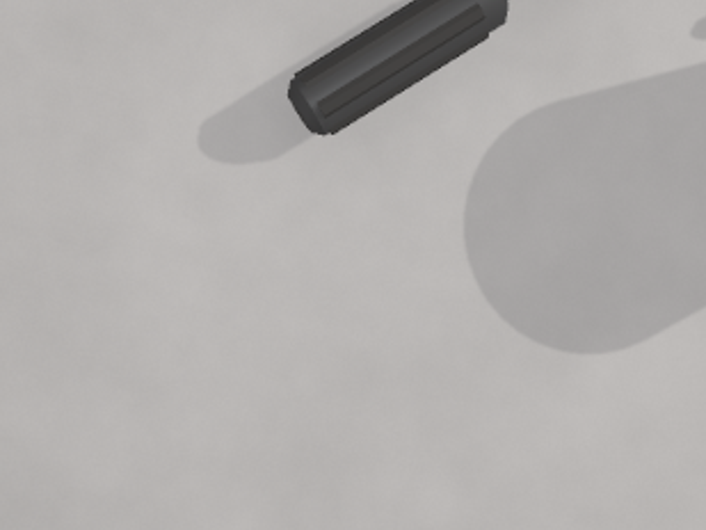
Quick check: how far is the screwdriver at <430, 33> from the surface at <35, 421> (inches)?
About 6.6 inches, straight-line.
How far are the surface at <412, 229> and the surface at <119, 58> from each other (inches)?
approx 4.2 inches
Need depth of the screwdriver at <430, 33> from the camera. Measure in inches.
10.7 inches.
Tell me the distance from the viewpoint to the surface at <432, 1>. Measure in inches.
Approximately 10.8 inches.
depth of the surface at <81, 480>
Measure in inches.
Close to 11.4 inches.
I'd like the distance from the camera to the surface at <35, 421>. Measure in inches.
That's 11.3 inches.
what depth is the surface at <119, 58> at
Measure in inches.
The surface at <119, 58> sits about 11.3 inches away.
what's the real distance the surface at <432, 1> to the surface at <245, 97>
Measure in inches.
~2.6 inches
